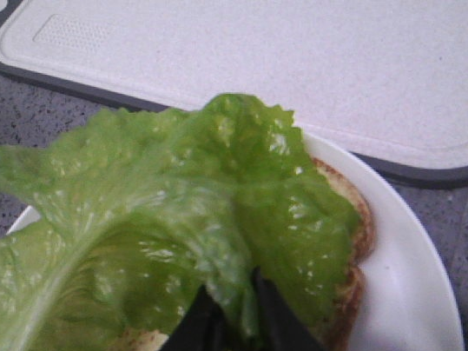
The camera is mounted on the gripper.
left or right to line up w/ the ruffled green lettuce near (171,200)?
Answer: left
